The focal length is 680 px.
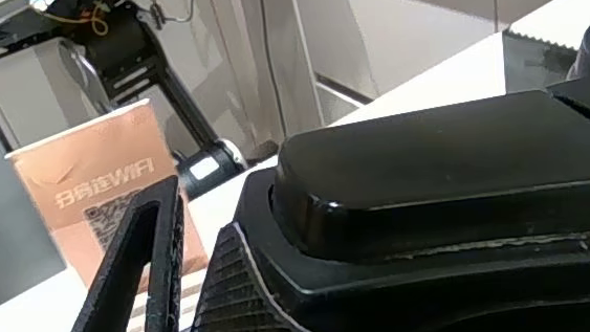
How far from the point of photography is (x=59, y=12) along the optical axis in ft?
4.153

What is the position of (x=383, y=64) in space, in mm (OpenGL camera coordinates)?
(185, 216, -1547)

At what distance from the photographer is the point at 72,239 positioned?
48.3 centimetres

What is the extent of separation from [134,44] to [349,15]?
49.3 cm

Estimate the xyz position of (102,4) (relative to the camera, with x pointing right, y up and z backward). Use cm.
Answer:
(-37.2, 30.8, -130.6)

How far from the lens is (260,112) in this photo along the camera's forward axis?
2.138 metres

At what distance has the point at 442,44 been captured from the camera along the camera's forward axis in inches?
52.02

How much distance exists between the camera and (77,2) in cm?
126.2

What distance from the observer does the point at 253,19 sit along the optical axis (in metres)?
1.984

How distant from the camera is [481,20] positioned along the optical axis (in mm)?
1194

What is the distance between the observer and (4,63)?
62.49 inches

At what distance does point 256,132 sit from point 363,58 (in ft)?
2.091

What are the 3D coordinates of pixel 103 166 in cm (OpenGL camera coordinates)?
(-13.5, 0.0, -46.8)

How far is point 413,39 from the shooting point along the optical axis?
55.11 inches
